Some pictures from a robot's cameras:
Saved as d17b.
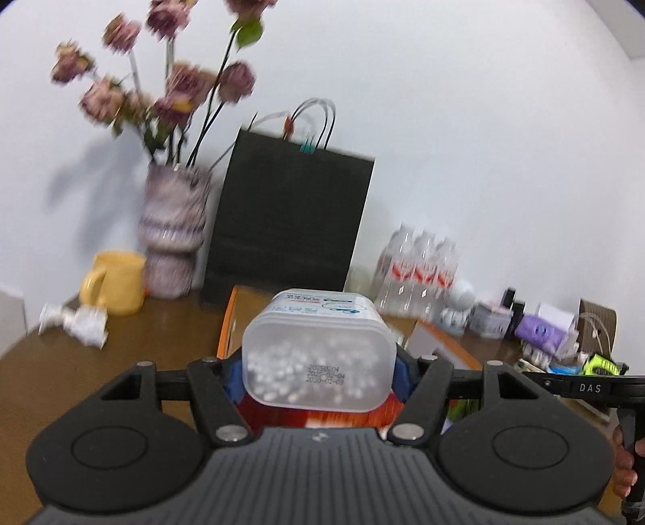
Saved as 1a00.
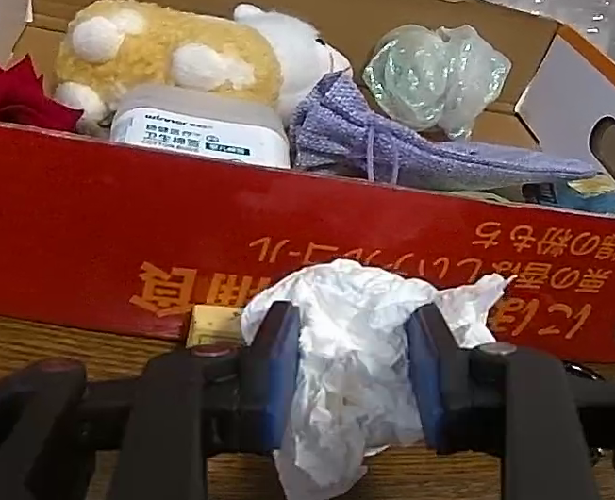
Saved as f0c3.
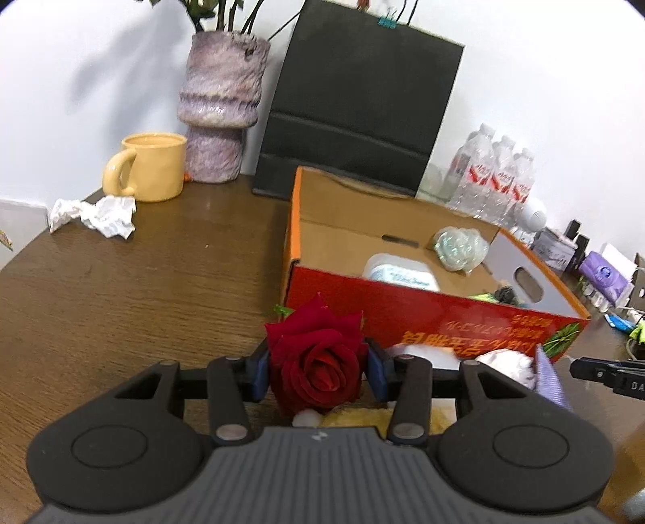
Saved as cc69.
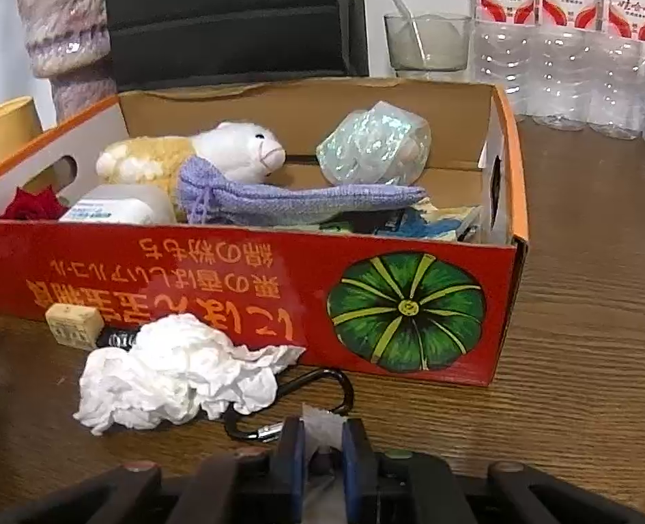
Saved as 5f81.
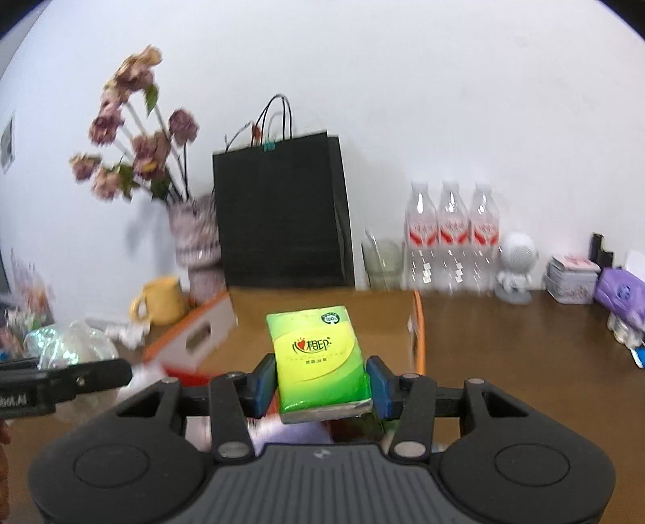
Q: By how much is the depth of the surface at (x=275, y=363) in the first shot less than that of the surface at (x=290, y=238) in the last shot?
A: 435 mm
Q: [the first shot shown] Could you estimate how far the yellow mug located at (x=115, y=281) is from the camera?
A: About 383 mm
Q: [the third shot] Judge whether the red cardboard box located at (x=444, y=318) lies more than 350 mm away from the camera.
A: No
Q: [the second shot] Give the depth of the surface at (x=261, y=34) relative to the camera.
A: About 293 mm
